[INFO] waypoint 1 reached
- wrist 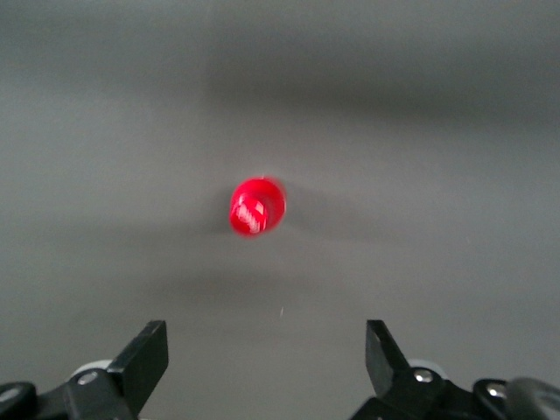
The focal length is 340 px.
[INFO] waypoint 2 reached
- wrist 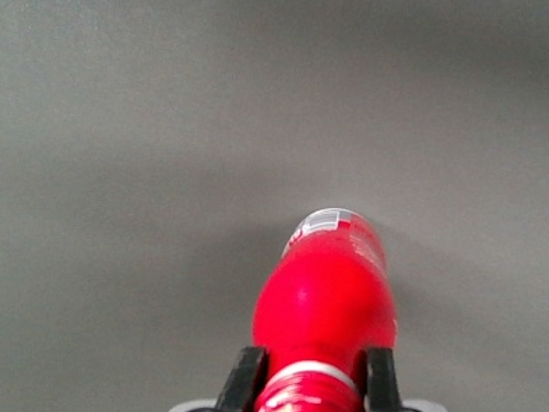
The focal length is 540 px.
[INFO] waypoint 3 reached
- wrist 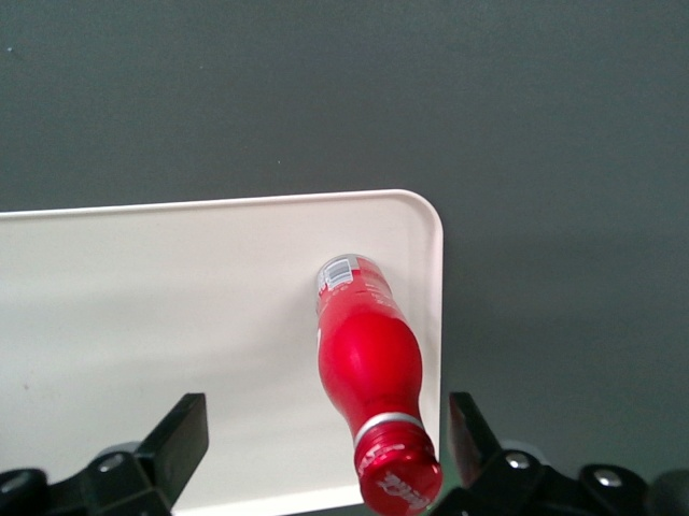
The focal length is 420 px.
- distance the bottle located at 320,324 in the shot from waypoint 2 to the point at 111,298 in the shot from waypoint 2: 182 mm
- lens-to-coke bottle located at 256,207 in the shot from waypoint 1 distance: 275 mm
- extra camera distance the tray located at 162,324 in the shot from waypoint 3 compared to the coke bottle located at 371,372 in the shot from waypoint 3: 127 mm
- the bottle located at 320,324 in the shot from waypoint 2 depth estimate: 158 mm
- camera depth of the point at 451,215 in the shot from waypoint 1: 426 mm
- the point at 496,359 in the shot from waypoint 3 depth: 334 mm
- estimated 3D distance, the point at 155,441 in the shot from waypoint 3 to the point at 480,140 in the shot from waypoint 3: 260 mm
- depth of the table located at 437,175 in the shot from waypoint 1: 420 mm
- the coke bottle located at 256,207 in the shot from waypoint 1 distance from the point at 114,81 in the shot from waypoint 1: 274 mm
